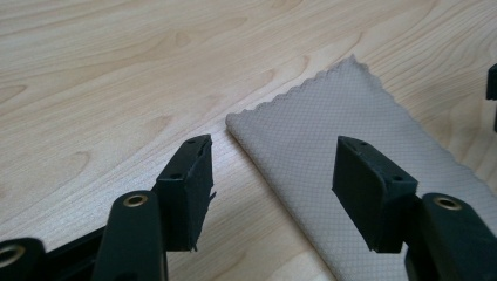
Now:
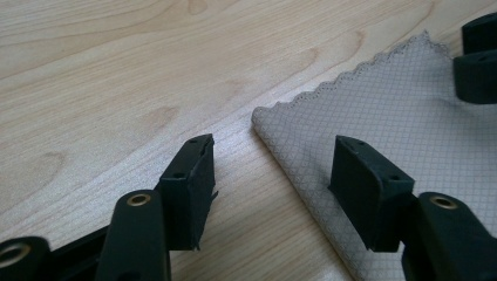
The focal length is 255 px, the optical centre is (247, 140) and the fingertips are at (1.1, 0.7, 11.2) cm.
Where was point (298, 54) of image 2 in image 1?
[260, 74]
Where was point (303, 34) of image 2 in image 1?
[263, 59]
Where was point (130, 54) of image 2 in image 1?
[134, 78]
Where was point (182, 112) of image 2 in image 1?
[175, 120]
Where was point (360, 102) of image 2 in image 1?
[307, 108]
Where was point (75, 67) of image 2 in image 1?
[93, 89]
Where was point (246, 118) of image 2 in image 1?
[222, 122]
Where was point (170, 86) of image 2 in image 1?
[165, 100]
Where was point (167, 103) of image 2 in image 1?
[163, 113]
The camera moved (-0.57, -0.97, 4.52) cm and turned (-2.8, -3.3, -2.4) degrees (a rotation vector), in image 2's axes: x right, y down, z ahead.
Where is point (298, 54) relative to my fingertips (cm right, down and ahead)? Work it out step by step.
Match in image 1: (260, 74)
Lens distortion: small
With the camera's turn undone = (260, 74) rotated by (2.8, 3.3, 2.4) degrees = (278, 61)
Parallax in x = 278 - 298 = -20 px
Pixels from centre = 278 - 247 = 31 px
Depth = (focal length · move right - pixels from centre · move ahead) / parallax = (255 · (-0.57) - 31 · 4.52) / (-20) = (-145.35 - 140.12) / (-20) = -285.47 / (-20) = 14.3 cm
Right of the camera = (x - centre x) · depth / focal length = (298 - 247) · 14.3 / 255 = 2.9 cm
Down from the camera = (y - centre y) · depth / focal length = (54 - 140) · 14.3 / 255 = -4.8 cm
Offset = (right, down, depth) - fingertips = (2.9, -4.8, 14.3) - (1.1, 0.7, 11.2) = (1.8, -5.5, 3.1) cm
Between the fingers? no
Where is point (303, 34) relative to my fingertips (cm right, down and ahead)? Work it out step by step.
Match in image 1: (263, 59)
Lens distortion: small
With the camera's turn undone = (263, 59) rotated by (2.8, 3.3, 2.4) degrees = (282, 46)
Parallax in x = 282 - 303 = -21 px
Pixels from centre = 282 - 247 = 35 px
Depth = (focal length · move right - pixels from centre · move ahead) / parallax = (255 · (-0.57) - 35 · 4.52) / (-21) = (-145.35 - 158.2) / (-21) = -303.55 / (-21) = 14.5 cm
Right of the camera = (x - centre x) · depth / focal length = (303 - 247) · 14.5 / 255 = 3.2 cm
Down from the camera = (y - centre y) · depth / focal length = (34 - 140) · 14.5 / 255 = -6.0 cm
Offset = (right, down, depth) - fingertips = (3.2, -6.0, 14.5) - (1.1, 0.7, 11.2) = (2.1, -6.7, 3.3) cm
Between the fingers? no
